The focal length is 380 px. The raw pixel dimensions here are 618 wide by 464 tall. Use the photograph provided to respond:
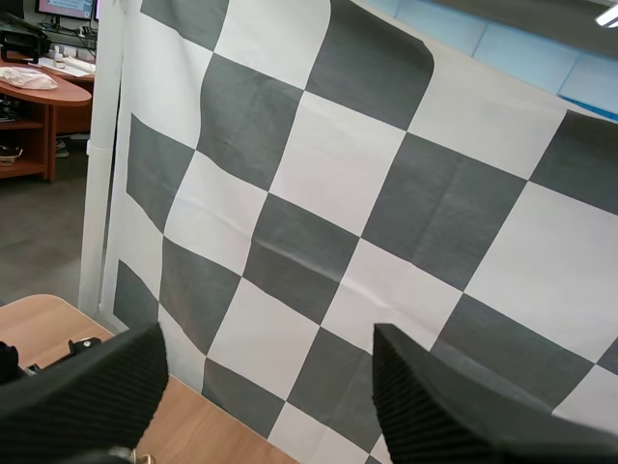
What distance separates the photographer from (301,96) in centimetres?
51.2

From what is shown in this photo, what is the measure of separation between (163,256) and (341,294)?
0.342 metres

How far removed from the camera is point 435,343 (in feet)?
1.641

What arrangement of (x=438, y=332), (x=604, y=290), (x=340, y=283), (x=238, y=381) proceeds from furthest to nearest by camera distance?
(x=238, y=381)
(x=340, y=283)
(x=438, y=332)
(x=604, y=290)

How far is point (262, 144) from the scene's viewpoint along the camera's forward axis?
550 mm

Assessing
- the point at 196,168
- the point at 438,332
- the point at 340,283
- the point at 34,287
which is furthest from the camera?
the point at 34,287

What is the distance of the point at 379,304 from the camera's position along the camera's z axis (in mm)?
529

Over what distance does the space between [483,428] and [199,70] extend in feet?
2.017

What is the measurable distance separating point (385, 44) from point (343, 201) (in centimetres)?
20.2

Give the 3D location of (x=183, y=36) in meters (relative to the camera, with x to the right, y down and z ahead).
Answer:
(-0.195, -0.306, 0.568)

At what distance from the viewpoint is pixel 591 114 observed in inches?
15.27

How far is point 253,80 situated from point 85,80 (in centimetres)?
215.7

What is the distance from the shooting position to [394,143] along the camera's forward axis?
0.473m

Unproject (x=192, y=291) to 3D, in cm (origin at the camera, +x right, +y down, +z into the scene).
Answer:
(-20.9, 9.8, 65.9)

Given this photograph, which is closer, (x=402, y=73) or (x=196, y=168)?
(x=402, y=73)

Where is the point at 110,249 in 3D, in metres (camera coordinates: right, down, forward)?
(-0.418, 0.029, 0.775)

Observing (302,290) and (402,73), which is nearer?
(402,73)

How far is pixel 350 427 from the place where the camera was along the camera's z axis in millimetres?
587

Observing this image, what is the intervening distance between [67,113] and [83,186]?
46.5cm

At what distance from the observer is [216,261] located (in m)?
0.626

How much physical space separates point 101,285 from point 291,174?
562 millimetres

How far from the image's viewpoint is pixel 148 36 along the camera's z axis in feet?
1.952

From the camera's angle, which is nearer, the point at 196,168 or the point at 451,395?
the point at 451,395
